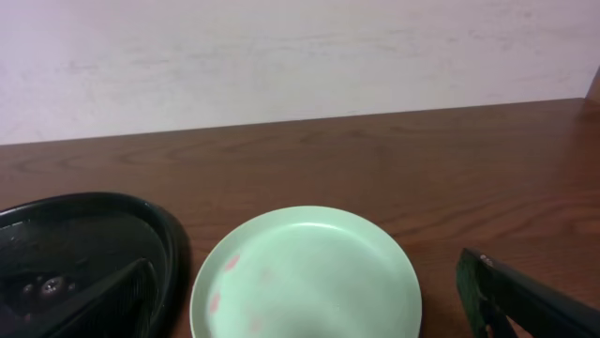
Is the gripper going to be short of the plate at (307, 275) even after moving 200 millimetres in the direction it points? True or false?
false

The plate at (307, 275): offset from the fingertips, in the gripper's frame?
right 8 millimetres, down 139 millimetres, forward 145 millimetres

